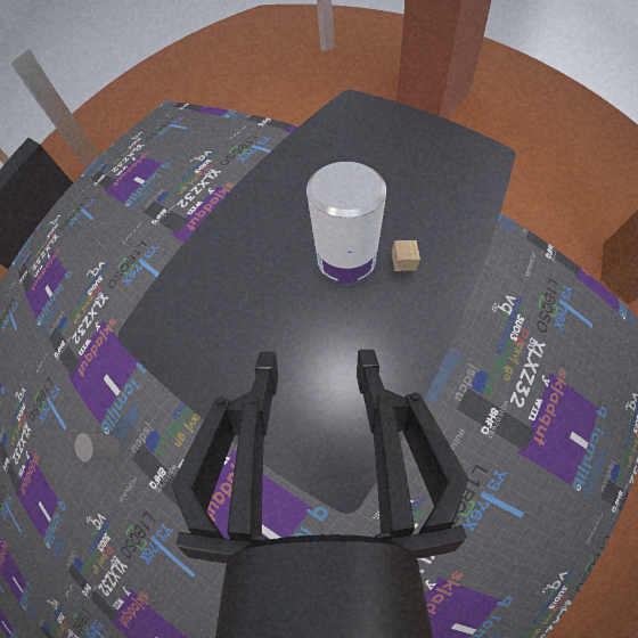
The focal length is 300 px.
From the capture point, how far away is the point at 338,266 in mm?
294

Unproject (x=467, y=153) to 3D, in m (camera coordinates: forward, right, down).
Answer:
(0.402, 0.242, -0.269)

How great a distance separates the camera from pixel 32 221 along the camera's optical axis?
1.089 metres

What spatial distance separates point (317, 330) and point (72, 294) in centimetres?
39.5

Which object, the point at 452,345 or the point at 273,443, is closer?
the point at 273,443

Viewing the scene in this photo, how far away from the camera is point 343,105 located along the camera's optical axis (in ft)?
1.525

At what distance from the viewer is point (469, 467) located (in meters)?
0.254

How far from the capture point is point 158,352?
32.2 cm

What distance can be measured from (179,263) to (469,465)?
413mm

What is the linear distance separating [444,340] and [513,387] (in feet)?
0.318

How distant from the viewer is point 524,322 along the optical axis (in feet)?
0.988

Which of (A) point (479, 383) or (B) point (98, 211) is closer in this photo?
(A) point (479, 383)

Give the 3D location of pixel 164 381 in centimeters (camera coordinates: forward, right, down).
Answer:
(30.9, -17.5, 7.0)

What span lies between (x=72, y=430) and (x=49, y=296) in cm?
24.1

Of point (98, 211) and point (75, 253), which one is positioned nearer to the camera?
point (75, 253)

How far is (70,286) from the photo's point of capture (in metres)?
0.375

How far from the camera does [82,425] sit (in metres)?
0.296
